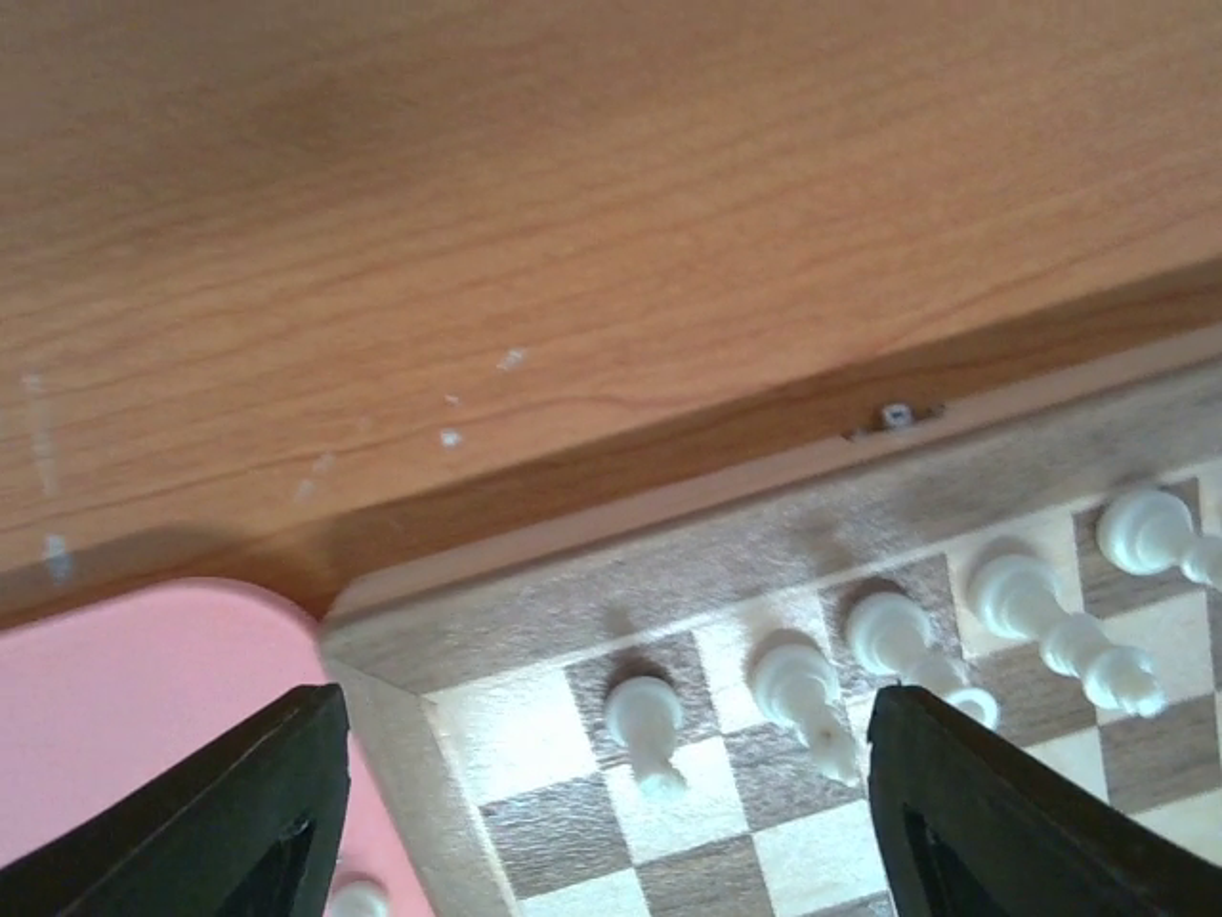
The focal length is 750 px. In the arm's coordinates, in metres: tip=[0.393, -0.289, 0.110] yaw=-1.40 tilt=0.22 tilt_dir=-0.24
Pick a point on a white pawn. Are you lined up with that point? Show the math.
White pawn: pixel (1016, 587)
Going straight down, the gripper lands at: (580, 540)
Gap right in the picture ≈ 0.097 m
Gap up in the picture ≈ -0.010 m
Picture right, in the arm's axes = (cos(yaw), sin(yaw)) = (cos(-1.40), sin(-1.40)) = (0.170, -0.985)
Picture up, in the arm's axes = (-sin(yaw), cos(yaw)) = (0.985, 0.170)
Move = gap right × picture right + gap up × picture up = 0.097 × (0.170, -0.985) + (-0.010) × (0.985, 0.170) = (0.007, -0.097) m
New position = tip + move = (0.393, -0.289) + (0.007, -0.097) = (0.400, -0.386) m
Length of the move = √(0.007² + (-0.097)²) = 0.097 m
Lined up (within 0.02 m)? 0.097 ≥ 0.02, so no
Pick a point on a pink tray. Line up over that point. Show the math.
Pink tray: pixel (117, 688)
Going straight down, the gripper lands at: (580, 540)
Gap right in the picture ≈ -0.117 m
Gap up in the picture ≈ -0.044 m
Picture right, in the arm's axes = (cos(yaw), sin(yaw)) = (cos(-1.40), sin(-1.40)) = (0.170, -0.985)
Picture up, in the arm's axes = (-sin(yaw), cos(yaw)) = (0.985, 0.170)
Move = gap right × picture right + gap up × picture up = -0.117 × (0.170, -0.985) + (-0.044) × (0.985, 0.170) = (-0.063, 0.108) m
New position = tip + move = (0.393, -0.289) + (-0.063, 0.108) = (0.330, -0.181) m
Length of the move = √((-0.063)² + 0.108²) = 0.125 m
Already lined up (within 0.02 m)? 0.125 ≥ 0.02, so no
